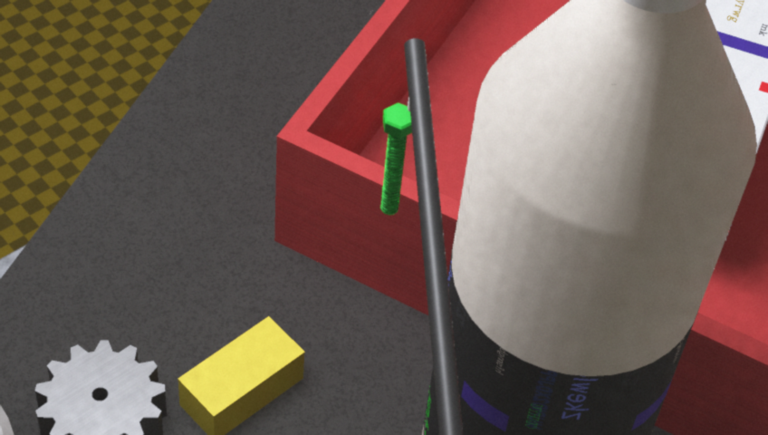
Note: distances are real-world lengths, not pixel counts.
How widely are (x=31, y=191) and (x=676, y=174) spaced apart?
1.518 metres

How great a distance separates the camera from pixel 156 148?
78.8 cm

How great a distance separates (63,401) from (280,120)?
19.8 centimetres

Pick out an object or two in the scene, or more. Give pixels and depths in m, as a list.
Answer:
- gear (101, 394): 0.684 m

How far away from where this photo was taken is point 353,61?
28.73 inches

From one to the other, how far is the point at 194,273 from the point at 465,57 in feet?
0.630

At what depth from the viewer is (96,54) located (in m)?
2.047

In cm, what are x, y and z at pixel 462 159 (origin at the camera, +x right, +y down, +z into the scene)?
(3.8, -2.9, 79.3)

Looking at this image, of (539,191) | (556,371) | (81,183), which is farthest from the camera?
(81,183)

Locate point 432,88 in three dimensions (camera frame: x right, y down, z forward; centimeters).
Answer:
(2.5, -6.6, 82.1)

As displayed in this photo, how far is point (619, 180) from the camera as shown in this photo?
47.0 centimetres

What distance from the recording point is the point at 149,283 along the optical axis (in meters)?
0.739

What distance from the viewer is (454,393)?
0.357 m

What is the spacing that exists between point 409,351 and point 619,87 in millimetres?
288

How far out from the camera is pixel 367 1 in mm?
861

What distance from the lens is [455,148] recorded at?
797mm

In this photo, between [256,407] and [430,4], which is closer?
[256,407]

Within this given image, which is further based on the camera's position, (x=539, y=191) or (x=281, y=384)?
(x=281, y=384)
